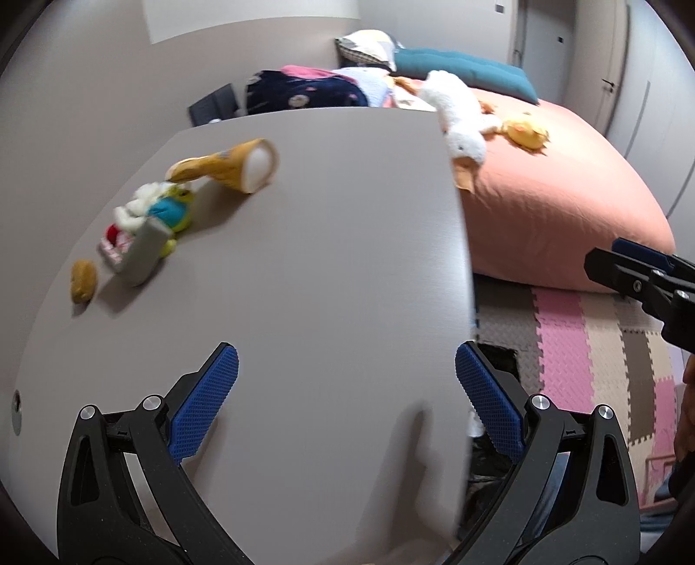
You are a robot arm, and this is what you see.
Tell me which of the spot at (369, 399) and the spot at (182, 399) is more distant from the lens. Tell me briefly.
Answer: The spot at (369, 399) is further away.
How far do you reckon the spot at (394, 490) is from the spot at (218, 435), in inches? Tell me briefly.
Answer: roughly 3.8 inches
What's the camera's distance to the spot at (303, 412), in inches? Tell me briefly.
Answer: About 4.8 inches.
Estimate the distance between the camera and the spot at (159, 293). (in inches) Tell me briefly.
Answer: 6.8 inches.
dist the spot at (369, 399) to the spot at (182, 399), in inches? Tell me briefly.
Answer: The distance is about 3.5 inches.
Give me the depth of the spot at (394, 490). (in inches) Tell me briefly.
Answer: Approximately 3.8 inches.
